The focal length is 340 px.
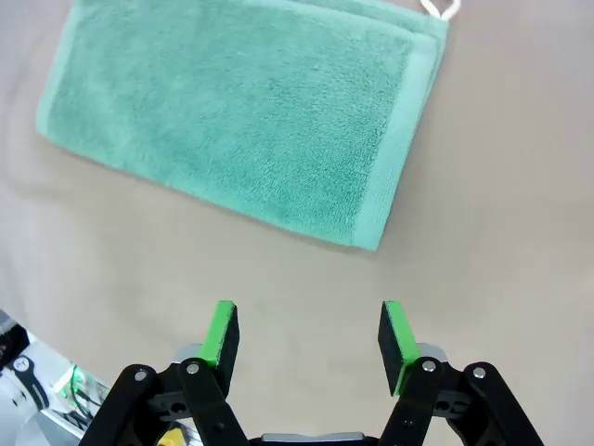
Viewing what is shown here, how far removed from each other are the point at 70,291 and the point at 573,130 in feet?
1.751

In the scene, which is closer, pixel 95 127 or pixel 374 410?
pixel 95 127

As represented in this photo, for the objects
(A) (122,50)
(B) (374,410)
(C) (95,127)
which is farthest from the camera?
(B) (374,410)

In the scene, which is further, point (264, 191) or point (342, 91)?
point (264, 191)

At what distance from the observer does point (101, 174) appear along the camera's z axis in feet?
0.922

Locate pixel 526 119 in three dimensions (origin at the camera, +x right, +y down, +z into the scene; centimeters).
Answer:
(16.8, -8.2, 19.8)

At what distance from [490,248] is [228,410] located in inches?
8.88

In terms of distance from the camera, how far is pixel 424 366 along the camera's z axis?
0.097m

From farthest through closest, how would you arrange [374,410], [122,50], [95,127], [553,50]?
1. [374,410]
2. [95,127]
3. [122,50]
4. [553,50]

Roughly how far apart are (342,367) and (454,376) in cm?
20.6

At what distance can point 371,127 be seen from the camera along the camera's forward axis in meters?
0.225

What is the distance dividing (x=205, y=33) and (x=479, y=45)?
0.207m

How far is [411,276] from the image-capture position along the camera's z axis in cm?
24.9

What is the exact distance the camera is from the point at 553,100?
0.618ft

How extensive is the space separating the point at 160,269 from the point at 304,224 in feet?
0.482

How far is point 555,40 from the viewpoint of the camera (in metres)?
0.173

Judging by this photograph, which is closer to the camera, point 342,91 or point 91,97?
point 342,91

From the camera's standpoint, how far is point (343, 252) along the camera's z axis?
25.4 centimetres

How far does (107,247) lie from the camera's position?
11.95 inches

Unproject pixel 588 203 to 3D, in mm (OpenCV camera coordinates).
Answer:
(238, -22, 201)

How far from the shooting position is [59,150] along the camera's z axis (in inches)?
11.22

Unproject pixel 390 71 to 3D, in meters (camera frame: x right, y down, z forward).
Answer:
(0.064, -0.110, 0.210)

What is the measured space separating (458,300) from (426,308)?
0.089 feet
